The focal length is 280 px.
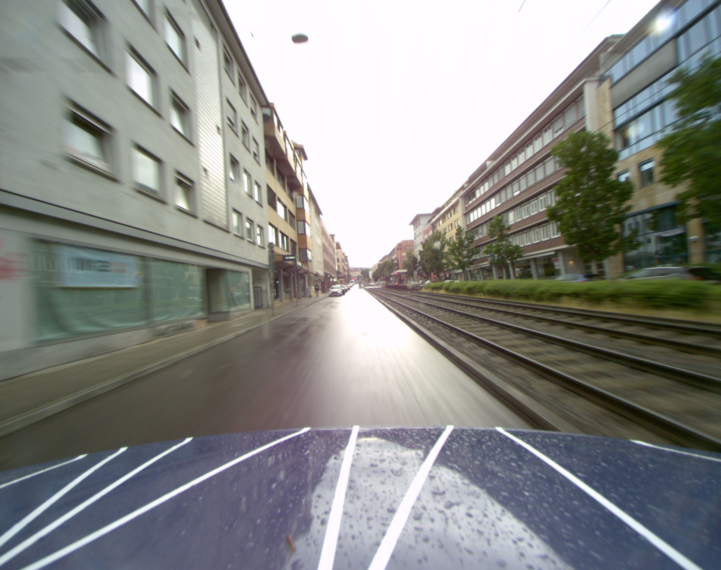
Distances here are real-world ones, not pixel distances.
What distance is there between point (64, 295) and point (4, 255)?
1.24 metres

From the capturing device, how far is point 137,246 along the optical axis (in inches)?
307

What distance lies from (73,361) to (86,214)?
323 centimetres

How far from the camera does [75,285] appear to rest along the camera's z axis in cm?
602

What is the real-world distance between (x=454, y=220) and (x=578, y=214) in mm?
39149

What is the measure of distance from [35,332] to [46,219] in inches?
86.0

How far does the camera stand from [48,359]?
5.34 metres

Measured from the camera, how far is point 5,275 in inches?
189

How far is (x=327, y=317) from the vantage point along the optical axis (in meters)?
14.5

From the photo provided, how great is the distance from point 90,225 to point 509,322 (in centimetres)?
1204

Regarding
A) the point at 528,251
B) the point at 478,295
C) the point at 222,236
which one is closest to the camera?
the point at 222,236

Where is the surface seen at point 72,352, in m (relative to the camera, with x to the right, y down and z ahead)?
(-6.09, 1.42, 5.80)

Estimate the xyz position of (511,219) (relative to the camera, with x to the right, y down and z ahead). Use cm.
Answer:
(1959, -843, 3650)

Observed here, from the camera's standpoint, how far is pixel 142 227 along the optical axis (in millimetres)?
7825

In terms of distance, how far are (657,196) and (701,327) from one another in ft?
60.0

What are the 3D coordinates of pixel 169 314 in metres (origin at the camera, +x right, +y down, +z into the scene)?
(-6.23, 0.98, 8.99)

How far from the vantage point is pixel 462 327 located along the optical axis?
378 inches

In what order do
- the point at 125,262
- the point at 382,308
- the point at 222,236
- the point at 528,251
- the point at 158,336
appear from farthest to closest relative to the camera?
the point at 528,251 → the point at 382,308 → the point at 222,236 → the point at 158,336 → the point at 125,262

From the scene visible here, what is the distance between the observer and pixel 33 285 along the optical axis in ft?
17.2

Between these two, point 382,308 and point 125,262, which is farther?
point 382,308

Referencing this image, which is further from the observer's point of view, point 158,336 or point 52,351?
point 158,336

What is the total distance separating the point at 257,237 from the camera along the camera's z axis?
56.1 feet

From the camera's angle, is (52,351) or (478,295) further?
(478,295)
